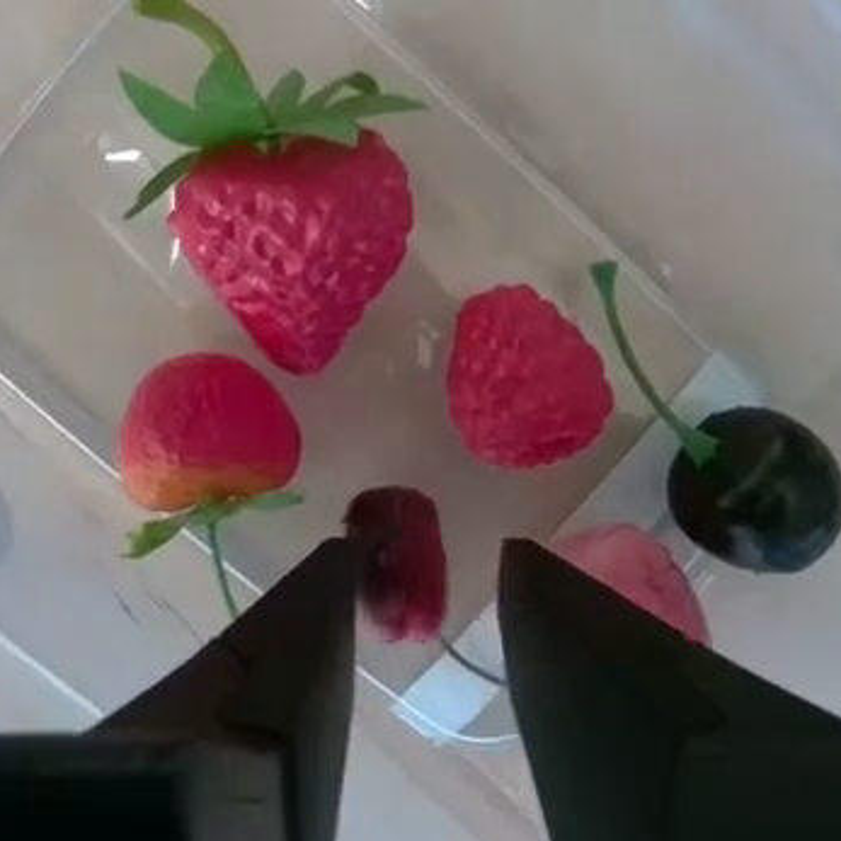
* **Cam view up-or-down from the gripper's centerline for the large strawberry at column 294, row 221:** Up.
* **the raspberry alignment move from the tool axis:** Right: 1 cm and up: 3 cm.
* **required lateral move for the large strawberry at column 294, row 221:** Left.
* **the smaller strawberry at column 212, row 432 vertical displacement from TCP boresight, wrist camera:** Up: 2 cm.
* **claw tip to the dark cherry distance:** 5 cm.
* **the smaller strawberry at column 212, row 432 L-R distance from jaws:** Left: 3 cm.
